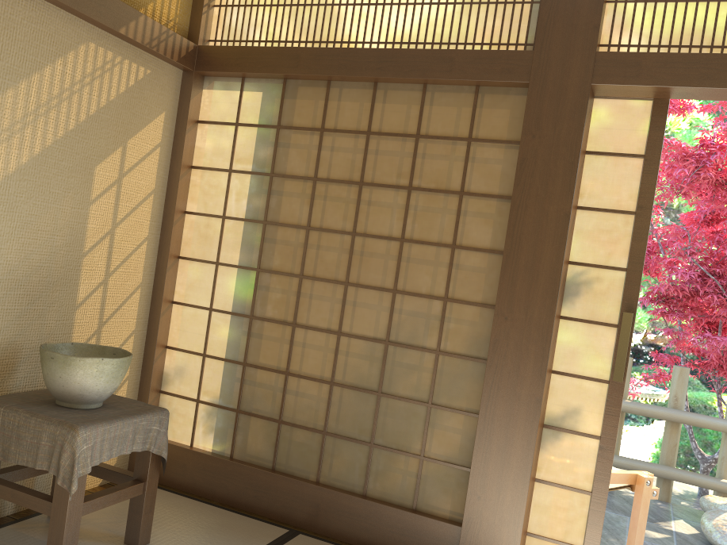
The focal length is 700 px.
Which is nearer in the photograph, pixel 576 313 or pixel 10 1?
pixel 10 1

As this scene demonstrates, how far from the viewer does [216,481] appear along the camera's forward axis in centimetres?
365

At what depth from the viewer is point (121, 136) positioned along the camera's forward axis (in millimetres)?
3441

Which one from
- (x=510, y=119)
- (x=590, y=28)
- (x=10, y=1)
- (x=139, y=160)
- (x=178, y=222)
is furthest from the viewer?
(x=178, y=222)

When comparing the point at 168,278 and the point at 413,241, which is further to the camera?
the point at 168,278

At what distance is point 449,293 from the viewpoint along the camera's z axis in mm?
3281

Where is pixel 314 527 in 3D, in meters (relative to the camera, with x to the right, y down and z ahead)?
(-0.24, 1.25, 3.43)

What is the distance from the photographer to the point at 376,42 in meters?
3.48

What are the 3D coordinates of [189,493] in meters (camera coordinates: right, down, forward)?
(-0.92, 1.17, 3.71)

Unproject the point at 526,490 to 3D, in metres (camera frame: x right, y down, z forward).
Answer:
(0.70, 0.94, 3.02)

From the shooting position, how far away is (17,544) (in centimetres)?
282

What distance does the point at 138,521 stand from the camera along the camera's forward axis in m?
2.95

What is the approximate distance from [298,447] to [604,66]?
2275 mm

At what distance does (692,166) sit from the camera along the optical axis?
207 inches

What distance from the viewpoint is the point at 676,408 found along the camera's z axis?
17.5 ft

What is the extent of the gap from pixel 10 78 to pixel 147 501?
1.83 m

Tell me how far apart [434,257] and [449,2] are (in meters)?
1.20

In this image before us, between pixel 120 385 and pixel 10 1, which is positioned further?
pixel 120 385

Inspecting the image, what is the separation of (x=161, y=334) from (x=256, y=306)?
1.91 feet

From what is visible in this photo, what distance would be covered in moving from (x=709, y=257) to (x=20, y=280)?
508cm

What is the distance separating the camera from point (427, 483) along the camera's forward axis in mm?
3276

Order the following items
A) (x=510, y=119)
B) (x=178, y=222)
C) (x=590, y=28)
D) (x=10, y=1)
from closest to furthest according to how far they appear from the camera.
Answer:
(x=10, y=1) → (x=590, y=28) → (x=510, y=119) → (x=178, y=222)

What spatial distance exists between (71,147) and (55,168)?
5.2 inches
